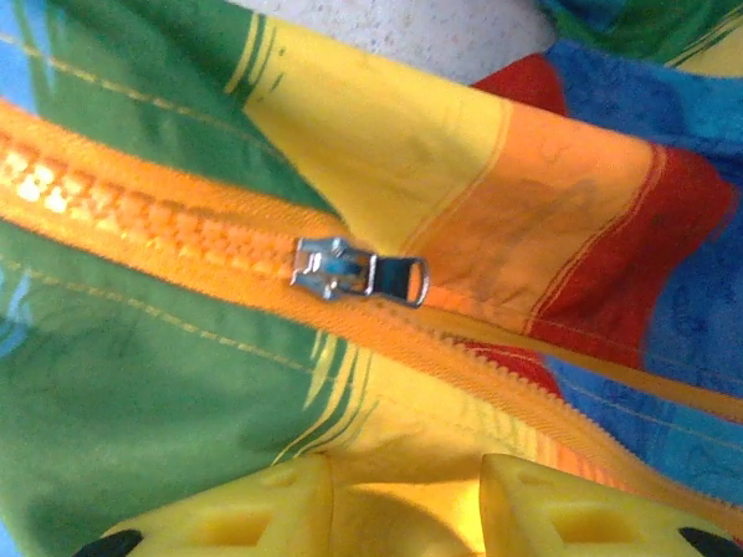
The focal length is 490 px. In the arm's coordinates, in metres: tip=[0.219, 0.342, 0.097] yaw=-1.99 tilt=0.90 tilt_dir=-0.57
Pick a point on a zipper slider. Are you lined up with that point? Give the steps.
Zipper slider: pixel (332, 269)
Spot straight below the gripper: (406, 479)
Error right in the picture: about -0.017 m
Error up in the picture: about 0.031 m
Picture right, in the arm's axes = (cos(yaw), sin(yaw)) = (cos(-1.99), sin(-1.99)) = (-0.407, -0.913)
Picture up, in the arm's axes = (-sin(yaw), cos(yaw)) = (0.913, -0.407)
Move = error right * picture right + error up * picture up = -0.017 * (-0.407, -0.913) + 0.031 * (0.913, -0.407) = (0.035, 0.003) m
Target = tip + move = (0.219, 0.342) + (0.035, 0.003) = (0.254, 0.345) m
Length of the move = sqrt(0.035^2 + 0.003^2) = 0.035 m
Lined up (within 0.02 m)? 0.035 >= 0.02, so no
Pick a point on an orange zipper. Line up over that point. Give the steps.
Orange zipper: pixel (112, 205)
Spot straight below the gripper: (406, 479)
Error right in the picture: about -0.049 m
Error up in the picture: about 0.035 m
Picture right, in the arm's axes = (cos(yaw), sin(yaw)) = (cos(-1.99), sin(-1.99)) = (-0.407, -0.913)
Picture up, in the arm's axes = (-sin(yaw), cos(yaw)) = (0.913, -0.407)
Move = error right * picture right + error up * picture up = -0.049 * (-0.407, -0.913) + 0.035 * (0.913, -0.407) = (0.052, 0.030) m
Target = tip + move = (0.219, 0.342) + (0.052, 0.030) = (0.271, 0.372) m
Length of the move = sqrt(0.052^2 + 0.030^2) = 0.060 m
Already lined up (within 0.02 m)? 0.060 >= 0.02, so no
